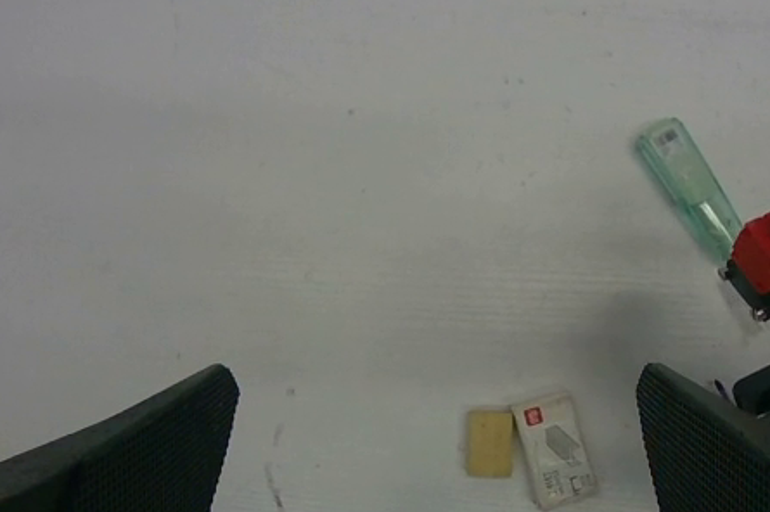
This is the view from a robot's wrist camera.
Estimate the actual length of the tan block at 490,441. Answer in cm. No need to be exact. Approx. 3 centimeters
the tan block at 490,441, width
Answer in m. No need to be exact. Approx. 0.02 meters
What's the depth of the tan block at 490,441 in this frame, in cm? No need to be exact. Approx. 34 centimeters
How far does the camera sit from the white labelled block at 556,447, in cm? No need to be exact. Approx. 33 centimeters
